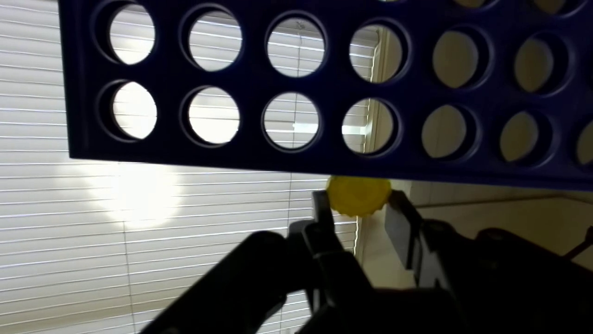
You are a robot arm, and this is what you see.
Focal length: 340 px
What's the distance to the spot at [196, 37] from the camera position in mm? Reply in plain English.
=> From where the picture was taken, the spot at [196, 37] is about 594 millimeters away.
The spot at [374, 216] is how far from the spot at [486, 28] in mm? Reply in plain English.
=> The distance of the spot at [486, 28] from the spot at [374, 216] is about 691 millimeters.
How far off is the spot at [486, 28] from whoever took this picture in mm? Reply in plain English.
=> The distance from the camera to the spot at [486, 28] is 142 millimeters.
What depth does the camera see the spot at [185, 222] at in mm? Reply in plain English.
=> The camera sees the spot at [185, 222] at a depth of 657 millimeters.
